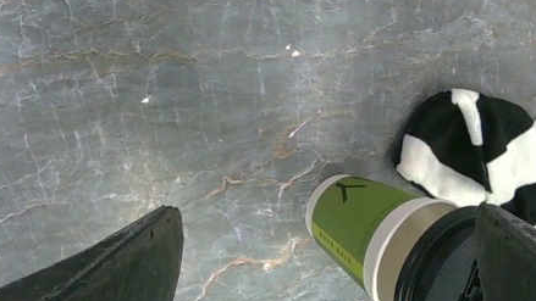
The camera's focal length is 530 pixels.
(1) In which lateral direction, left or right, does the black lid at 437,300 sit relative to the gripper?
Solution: right
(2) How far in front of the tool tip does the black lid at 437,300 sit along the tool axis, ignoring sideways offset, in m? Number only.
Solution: 0.051
